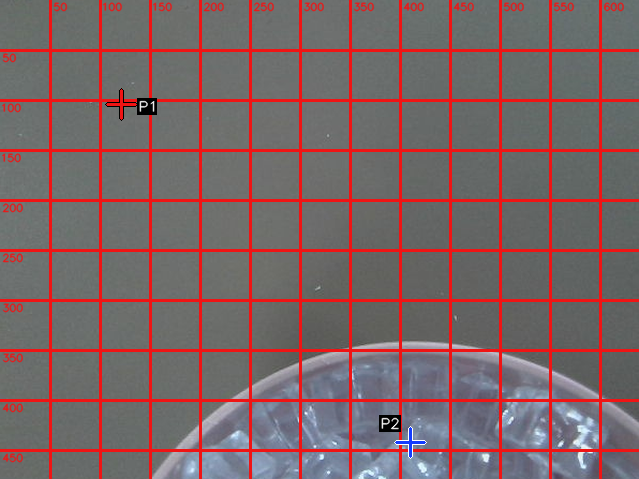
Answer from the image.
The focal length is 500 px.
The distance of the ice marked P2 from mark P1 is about 0.222 m.
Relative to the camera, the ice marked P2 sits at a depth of 0.179 m.
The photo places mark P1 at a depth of 0.271 m.
